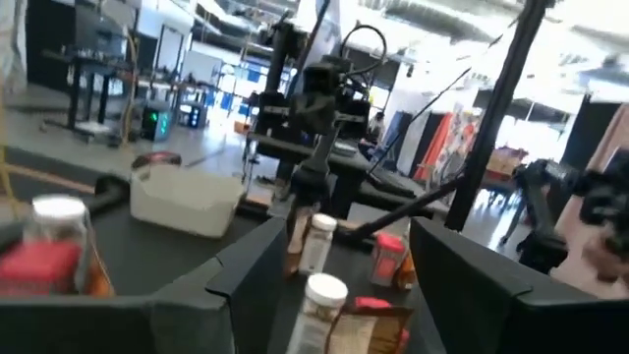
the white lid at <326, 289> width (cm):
4
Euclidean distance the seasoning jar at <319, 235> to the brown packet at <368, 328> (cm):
24
